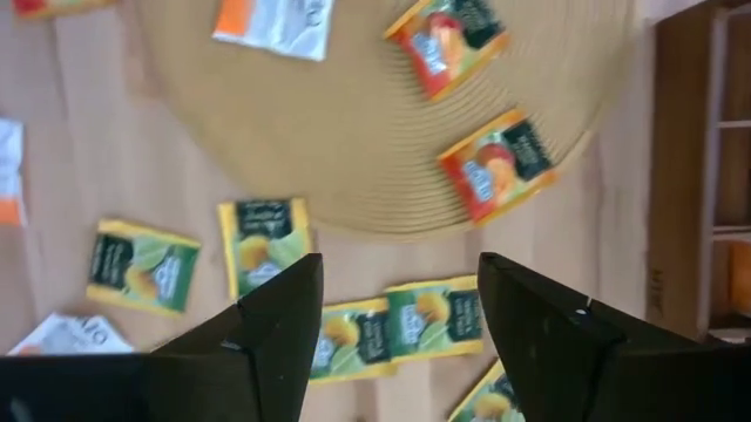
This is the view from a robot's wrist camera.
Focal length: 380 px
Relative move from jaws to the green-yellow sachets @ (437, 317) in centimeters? Right by 4.1 cm / down by 13.5 cm / forward by 16.1 cm
